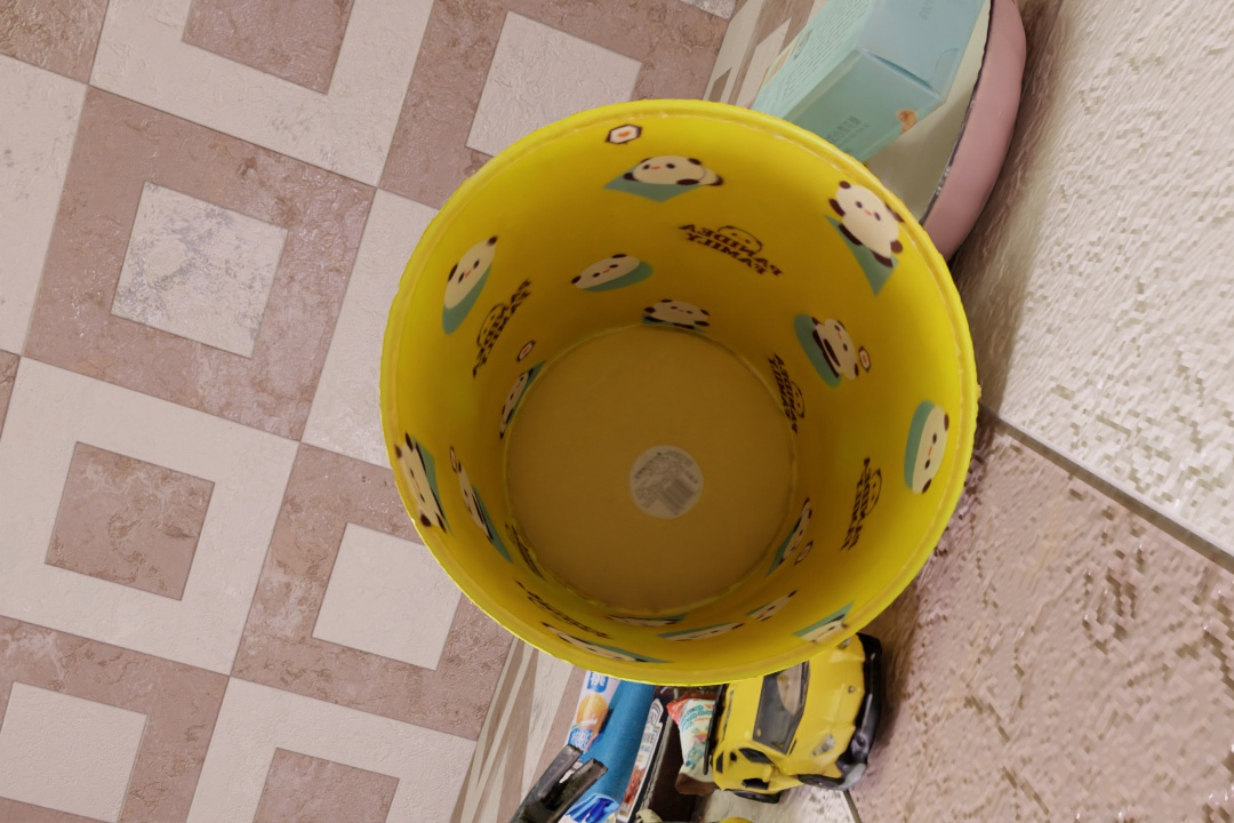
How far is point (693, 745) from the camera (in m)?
0.563
